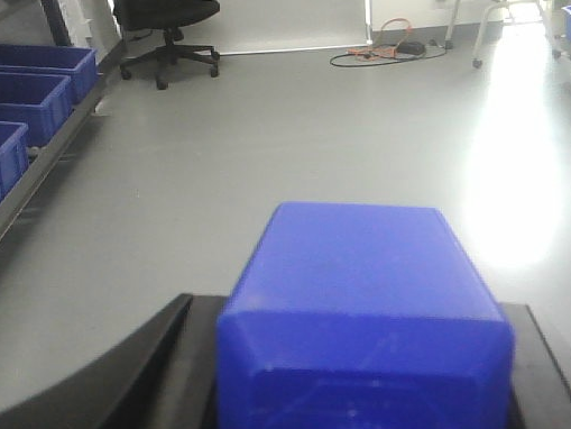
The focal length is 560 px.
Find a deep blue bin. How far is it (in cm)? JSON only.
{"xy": [366, 338], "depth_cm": 7.8}
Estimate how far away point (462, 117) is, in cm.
271.4
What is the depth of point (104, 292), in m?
1.719
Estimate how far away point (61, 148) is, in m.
2.252
